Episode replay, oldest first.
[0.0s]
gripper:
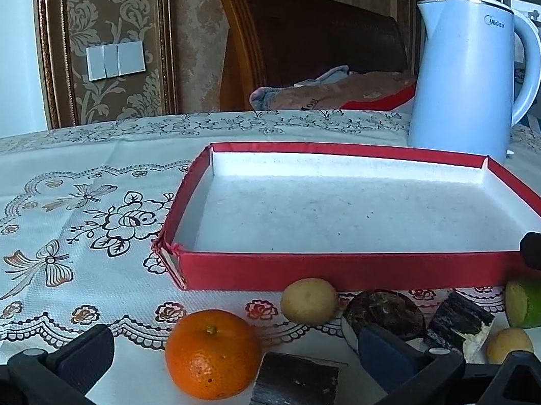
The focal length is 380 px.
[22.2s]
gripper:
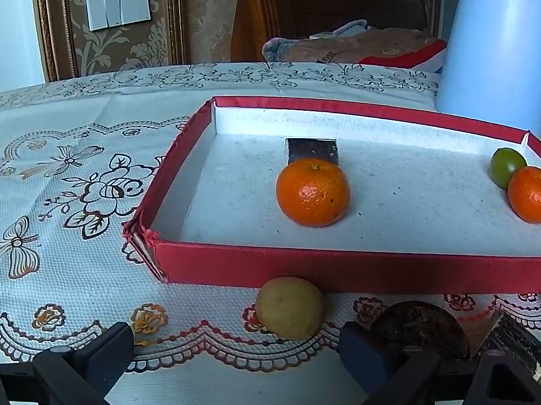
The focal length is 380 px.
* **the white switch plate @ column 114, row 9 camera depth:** 77 cm
